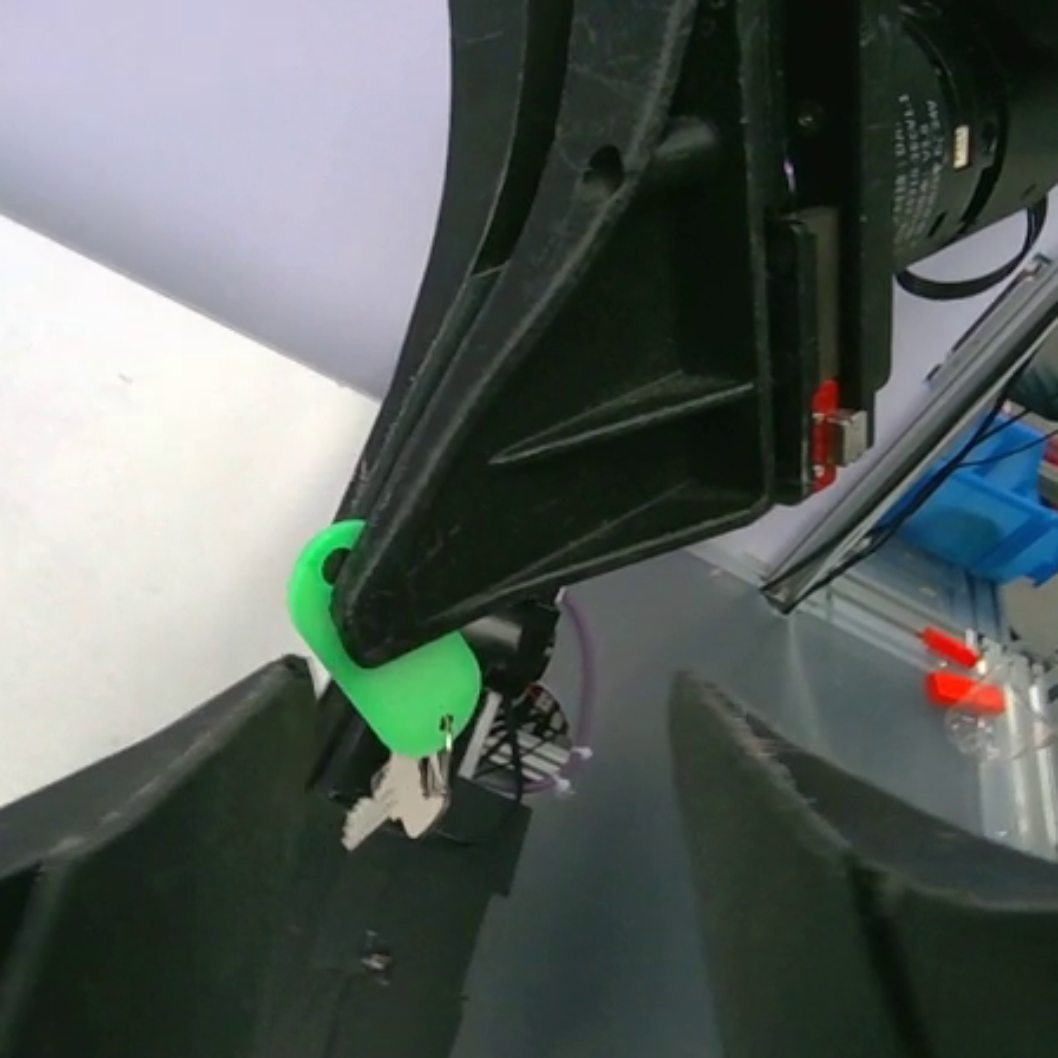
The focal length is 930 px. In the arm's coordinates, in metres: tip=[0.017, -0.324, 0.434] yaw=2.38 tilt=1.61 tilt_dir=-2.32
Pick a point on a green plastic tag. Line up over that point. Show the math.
Green plastic tag: at (419, 697)
Going straight down, the gripper lands at: (451, 736)
Offset right in the picture ≈ -0.007 m
Offset up in the picture ≈ 0.003 m
Picture right, in the arm's axes = (cos(yaw), sin(yaw)) = (cos(2.38), sin(2.38)) = (-0.724, 0.690)
Picture up, in the arm's axes = (-sin(yaw), cos(yaw)) = (-0.690, -0.724)
Move = offset right * picture right + offset up * picture up = -0.007 * (-0.724, 0.690) + 0.003 * (-0.690, -0.724) = (0.003, -0.007) m
Goal = tip + move = (0.017, -0.324) + (0.003, -0.007) = (0.020, -0.331) m
Length of the move = sqrt(0.003^2 + (-0.007)^2) = 0.008 m
Already lined up (within 0.02 m)? 0.008 < 0.02, so yes
